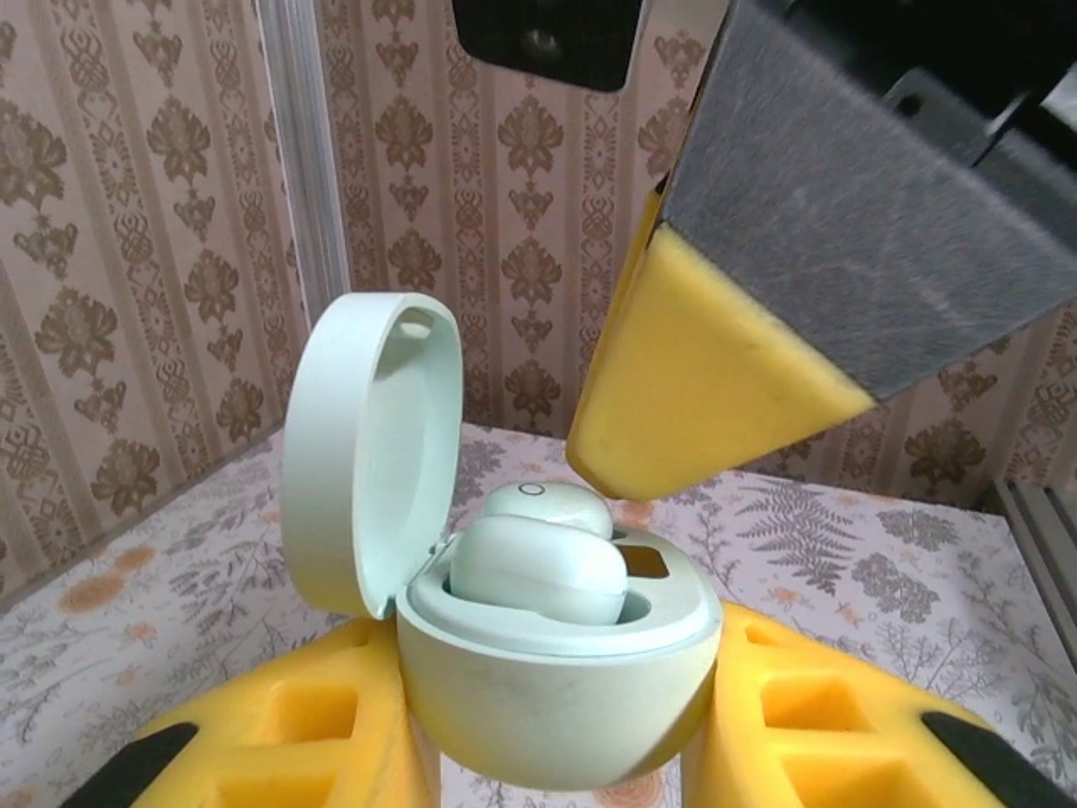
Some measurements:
What depth would a depth sensor at the camera report for the seated earbud at (562, 573)? [cm] Tell me briefly.
Answer:
The camera is 7.0 centimetres from the seated earbud at (562, 573).
Distance, the charging case at (532, 699) to the seated earbud at (562, 573)? [cm] Tell me briefly.
Answer:
Best guess: 1.3 centimetres.
What's the real length of the seated earbud at (562, 573), longest dimension? [cm] Tell me briefly.
Answer:
About 2.0 centimetres.
